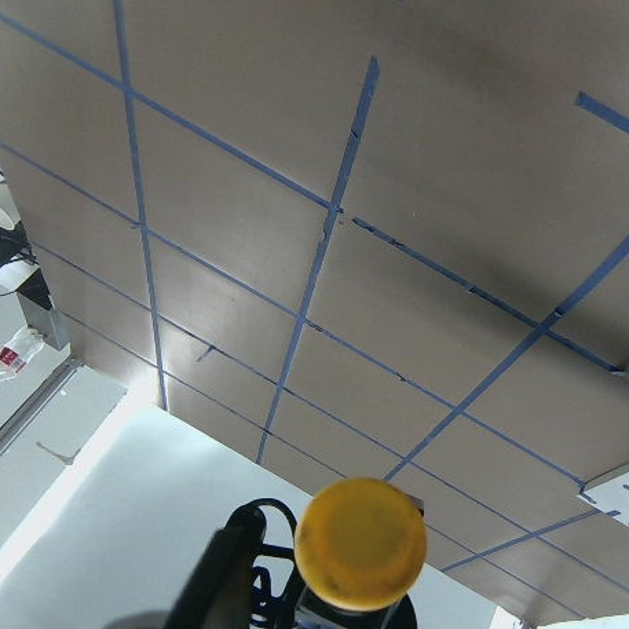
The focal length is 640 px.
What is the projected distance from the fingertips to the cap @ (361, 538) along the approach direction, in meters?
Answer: 0.015 m
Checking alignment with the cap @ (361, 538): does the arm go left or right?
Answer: left
